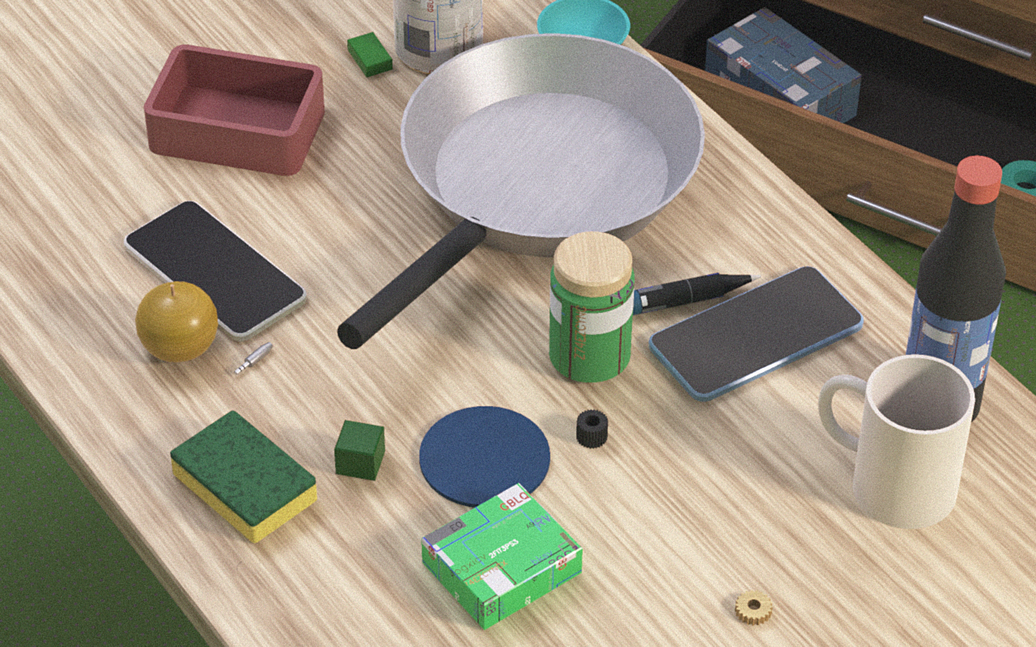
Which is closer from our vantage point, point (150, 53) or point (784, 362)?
point (784, 362)

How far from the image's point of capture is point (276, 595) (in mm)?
1861

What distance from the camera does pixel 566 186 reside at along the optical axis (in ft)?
7.030

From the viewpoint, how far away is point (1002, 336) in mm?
2911

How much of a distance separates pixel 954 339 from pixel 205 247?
1.918 ft

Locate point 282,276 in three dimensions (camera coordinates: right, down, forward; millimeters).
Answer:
(-180, -36, 2065)

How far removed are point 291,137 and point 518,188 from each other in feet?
0.602

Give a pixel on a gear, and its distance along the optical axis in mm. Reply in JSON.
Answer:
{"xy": [753, 614], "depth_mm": 1842}

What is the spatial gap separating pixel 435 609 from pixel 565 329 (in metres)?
0.239

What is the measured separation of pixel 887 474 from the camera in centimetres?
187.2

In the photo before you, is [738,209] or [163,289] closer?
[163,289]

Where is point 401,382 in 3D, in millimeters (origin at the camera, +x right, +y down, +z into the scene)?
(-86, 44, 2000)

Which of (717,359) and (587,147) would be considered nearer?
(717,359)

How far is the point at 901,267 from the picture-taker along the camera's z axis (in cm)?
298.4

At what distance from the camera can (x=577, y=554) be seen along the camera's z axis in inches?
73.08

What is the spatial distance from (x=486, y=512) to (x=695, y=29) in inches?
55.93

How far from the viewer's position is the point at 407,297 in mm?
1981

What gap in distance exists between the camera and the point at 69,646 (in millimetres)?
2617

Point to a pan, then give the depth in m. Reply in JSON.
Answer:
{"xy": [538, 153], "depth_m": 2.170}
